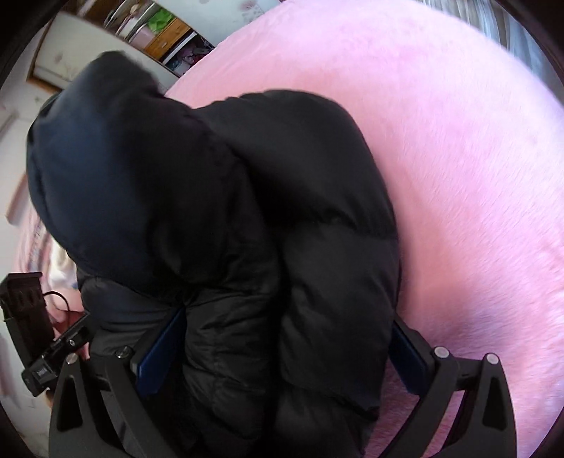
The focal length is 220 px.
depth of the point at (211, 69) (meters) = 0.470
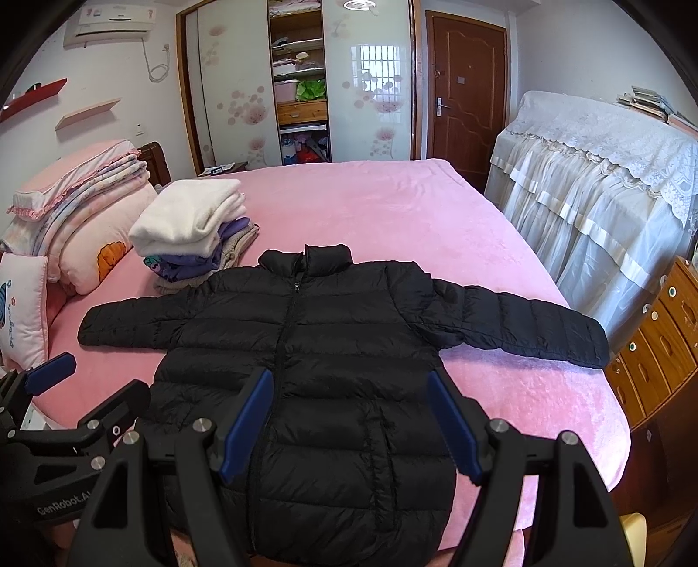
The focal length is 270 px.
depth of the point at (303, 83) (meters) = 1.751
